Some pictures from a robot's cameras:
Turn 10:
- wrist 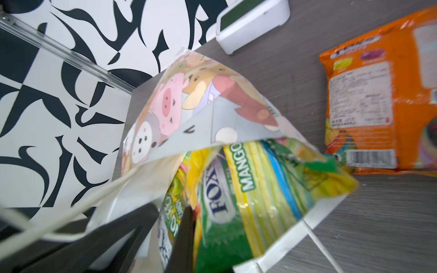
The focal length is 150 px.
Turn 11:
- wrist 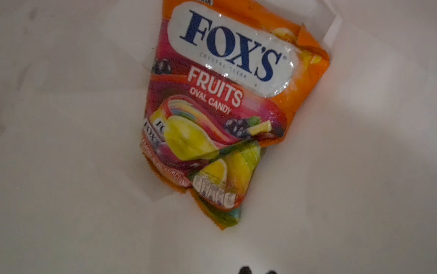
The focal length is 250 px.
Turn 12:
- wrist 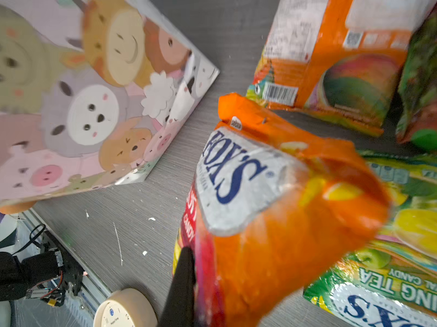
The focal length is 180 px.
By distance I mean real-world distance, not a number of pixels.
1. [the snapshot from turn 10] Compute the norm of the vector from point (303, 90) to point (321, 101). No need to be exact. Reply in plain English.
The distance of point (303, 90) from point (321, 101) is about 3 centimeters.
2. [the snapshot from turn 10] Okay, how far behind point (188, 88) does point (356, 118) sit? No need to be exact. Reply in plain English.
Point (356, 118) is farther from the camera than point (188, 88) by 3 centimeters.
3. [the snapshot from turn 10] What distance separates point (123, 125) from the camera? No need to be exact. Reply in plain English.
The depth of point (123, 125) is 68 centimeters.
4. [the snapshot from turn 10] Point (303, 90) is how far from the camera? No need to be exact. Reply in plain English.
From where the picture was taken, point (303, 90) is about 23 centimeters away.
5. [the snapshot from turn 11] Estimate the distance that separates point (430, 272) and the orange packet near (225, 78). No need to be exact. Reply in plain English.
Between point (430, 272) and the orange packet near (225, 78), the distance is 16 centimeters.
